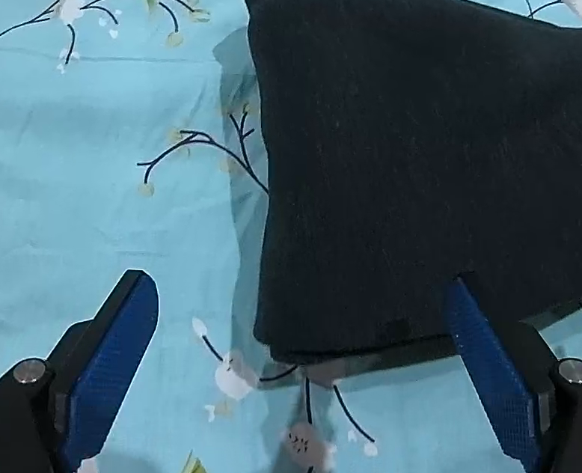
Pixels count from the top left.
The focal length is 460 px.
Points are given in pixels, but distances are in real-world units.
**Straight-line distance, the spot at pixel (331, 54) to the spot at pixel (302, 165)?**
4.3 centimetres.

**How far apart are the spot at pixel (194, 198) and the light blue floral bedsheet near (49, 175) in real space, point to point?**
6.9 centimetres.

